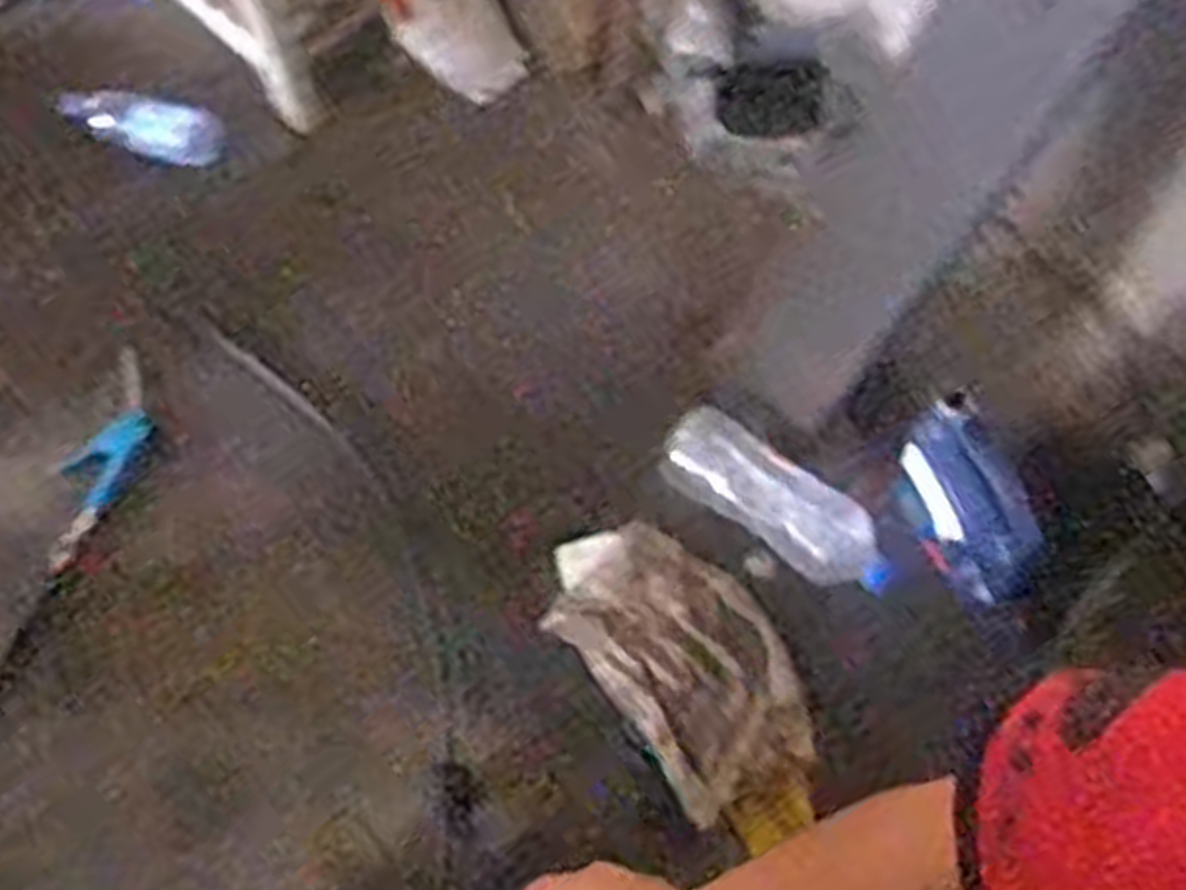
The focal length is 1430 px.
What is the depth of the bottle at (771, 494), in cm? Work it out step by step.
Opposite edges: (670, 430), (875, 571)
Physical size ≈ 29.0 cm
Apparent size = √((875 - 670)² + (571 - 430)²) = 249 px
Depth = focal length · physical size / apparent size = 1430 · 29.0 / 249 = 166.5 cm
